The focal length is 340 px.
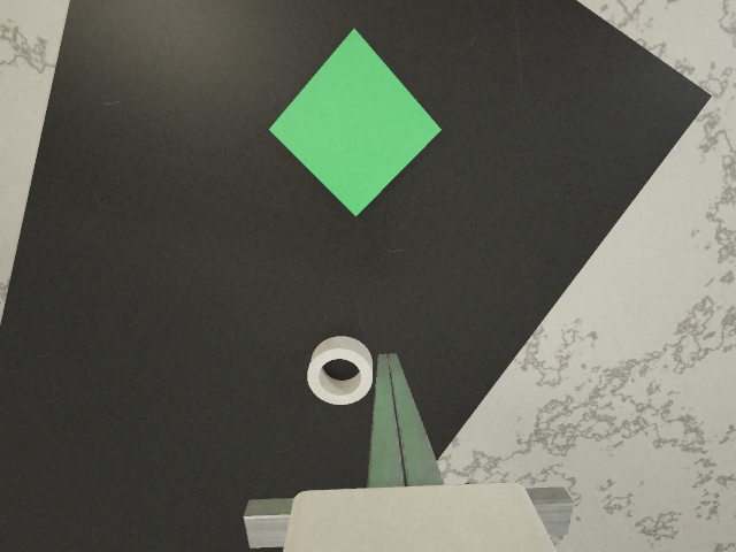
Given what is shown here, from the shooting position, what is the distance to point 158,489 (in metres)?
0.314

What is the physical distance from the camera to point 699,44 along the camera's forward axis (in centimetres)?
20.6

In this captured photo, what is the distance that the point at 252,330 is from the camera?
10.38 inches

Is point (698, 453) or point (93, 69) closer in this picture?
point (93, 69)

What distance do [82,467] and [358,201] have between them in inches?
13.54

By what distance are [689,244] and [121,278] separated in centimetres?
41.4

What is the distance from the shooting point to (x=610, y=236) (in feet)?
0.795

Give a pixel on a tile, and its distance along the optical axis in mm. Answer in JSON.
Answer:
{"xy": [354, 124], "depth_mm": 214}

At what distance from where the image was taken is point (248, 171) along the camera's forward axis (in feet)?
0.746

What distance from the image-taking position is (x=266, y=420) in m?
0.290

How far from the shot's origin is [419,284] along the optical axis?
252 millimetres

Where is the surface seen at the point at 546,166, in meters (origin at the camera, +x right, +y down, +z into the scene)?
(0.119, -0.073, 0.226)

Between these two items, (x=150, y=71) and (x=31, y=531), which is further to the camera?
(x=31, y=531)

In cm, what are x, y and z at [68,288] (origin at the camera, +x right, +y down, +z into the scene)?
(-22.3, 0.9, 25.3)

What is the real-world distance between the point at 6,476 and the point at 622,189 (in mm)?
563

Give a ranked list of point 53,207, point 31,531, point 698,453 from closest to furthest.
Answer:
point 53,207 → point 698,453 → point 31,531

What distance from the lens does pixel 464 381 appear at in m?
0.278

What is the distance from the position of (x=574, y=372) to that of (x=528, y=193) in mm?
153
